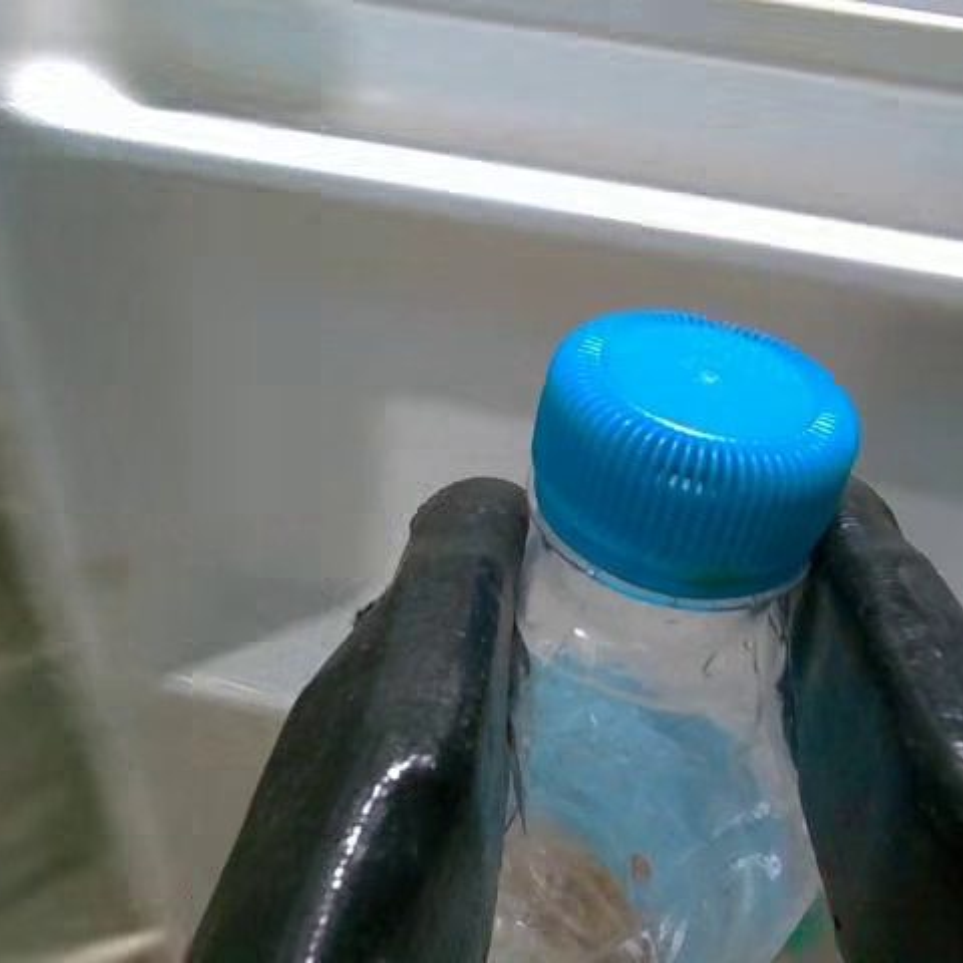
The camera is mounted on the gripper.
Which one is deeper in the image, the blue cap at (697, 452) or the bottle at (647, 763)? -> the bottle
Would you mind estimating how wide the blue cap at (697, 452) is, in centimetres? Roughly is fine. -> 3 centimetres
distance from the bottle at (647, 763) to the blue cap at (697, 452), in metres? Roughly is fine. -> 0.04 metres
